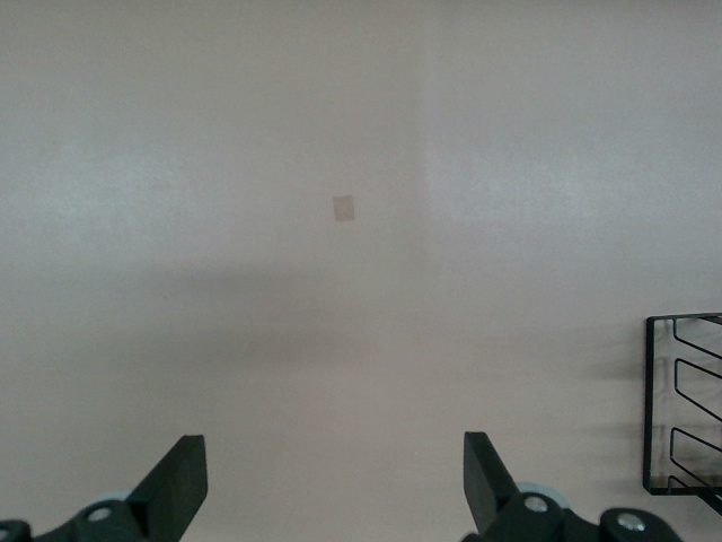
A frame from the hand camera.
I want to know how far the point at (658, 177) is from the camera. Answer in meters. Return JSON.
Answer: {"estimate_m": 0.508}
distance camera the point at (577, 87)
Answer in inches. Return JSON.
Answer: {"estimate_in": 19.7}
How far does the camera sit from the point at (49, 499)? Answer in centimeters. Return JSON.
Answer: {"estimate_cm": 58.8}
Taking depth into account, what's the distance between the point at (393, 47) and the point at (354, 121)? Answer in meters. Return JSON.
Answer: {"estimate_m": 0.093}
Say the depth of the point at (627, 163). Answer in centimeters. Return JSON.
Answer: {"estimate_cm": 50.7}
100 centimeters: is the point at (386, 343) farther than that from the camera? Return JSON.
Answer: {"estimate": false}
